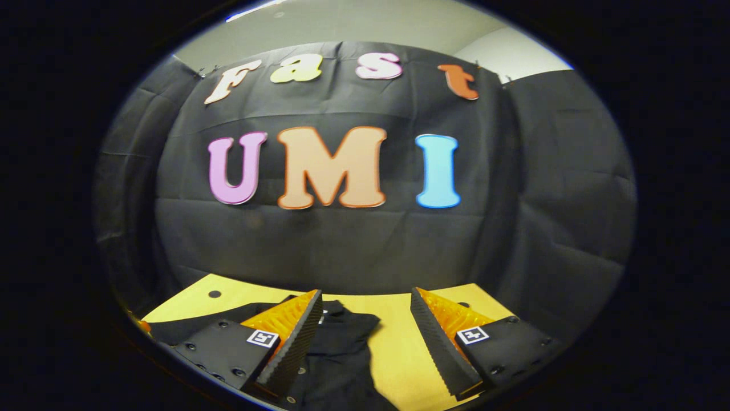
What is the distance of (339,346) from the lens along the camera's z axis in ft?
1.03

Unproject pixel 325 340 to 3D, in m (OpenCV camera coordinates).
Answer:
(-0.075, 0.295, 0.336)

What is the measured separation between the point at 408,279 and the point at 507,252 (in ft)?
1.80

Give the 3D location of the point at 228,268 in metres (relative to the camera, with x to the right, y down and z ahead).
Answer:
(-0.520, 0.204, 0.595)

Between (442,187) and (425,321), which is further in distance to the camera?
(442,187)

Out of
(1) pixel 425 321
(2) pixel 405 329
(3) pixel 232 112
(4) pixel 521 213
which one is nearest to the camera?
(1) pixel 425 321

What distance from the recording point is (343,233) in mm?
615

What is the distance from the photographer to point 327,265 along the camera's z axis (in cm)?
62.8

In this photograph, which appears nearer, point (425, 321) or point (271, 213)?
point (425, 321)

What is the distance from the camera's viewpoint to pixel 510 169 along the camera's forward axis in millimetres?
629

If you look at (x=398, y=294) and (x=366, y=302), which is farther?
(x=398, y=294)

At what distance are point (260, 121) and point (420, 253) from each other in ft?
2.62

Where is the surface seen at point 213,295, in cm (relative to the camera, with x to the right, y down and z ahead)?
(-51.0, 28.4, 45.2)

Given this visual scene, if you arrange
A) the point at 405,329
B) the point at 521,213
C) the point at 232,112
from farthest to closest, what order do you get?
the point at 521,213
the point at 232,112
the point at 405,329

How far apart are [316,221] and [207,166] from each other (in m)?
0.50

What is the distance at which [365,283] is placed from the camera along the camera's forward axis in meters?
0.65

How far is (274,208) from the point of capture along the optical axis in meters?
0.59

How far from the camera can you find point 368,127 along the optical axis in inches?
22.03

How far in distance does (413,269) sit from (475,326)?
0.60 meters

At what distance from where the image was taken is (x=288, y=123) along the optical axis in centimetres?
53.9

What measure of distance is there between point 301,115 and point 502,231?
971mm

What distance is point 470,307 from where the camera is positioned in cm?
48.3

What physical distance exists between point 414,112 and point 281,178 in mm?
552
